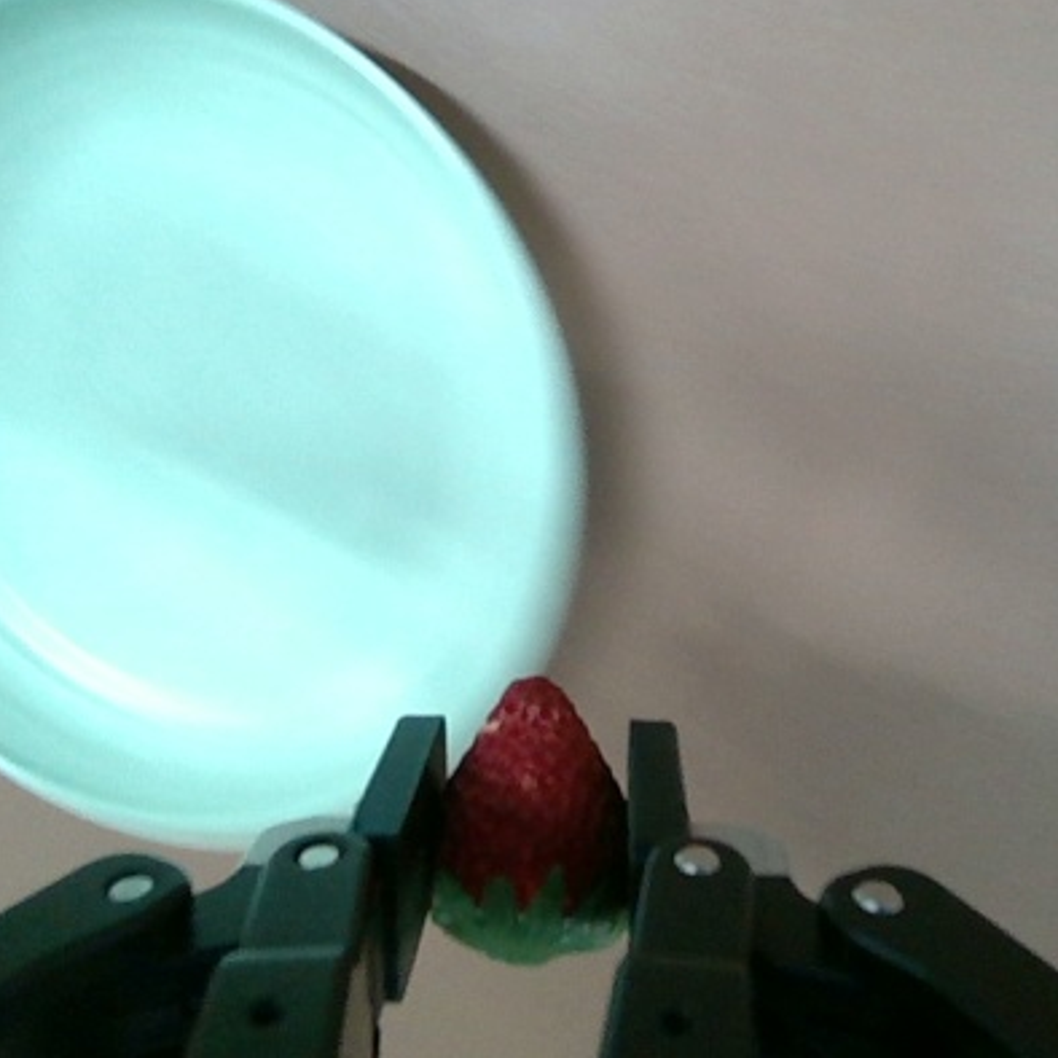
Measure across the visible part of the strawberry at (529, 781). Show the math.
Physical span ≈ 3.9 cm
Edge pixels: (529, 678), (529, 965)
Span in the image = 965 - 678 = 287 px
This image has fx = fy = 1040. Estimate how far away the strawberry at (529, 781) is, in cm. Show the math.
Depth = focal length * physical span / span in the image = 1040 * 3.9 / 287 = 14.1 cm
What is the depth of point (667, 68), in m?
0.214
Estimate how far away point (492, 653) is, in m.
0.235
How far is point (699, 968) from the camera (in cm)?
9.2
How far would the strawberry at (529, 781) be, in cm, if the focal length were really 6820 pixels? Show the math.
Depth = focal length * physical span / span in the image = 6820 * 3.9 / 287 = 92.7 cm
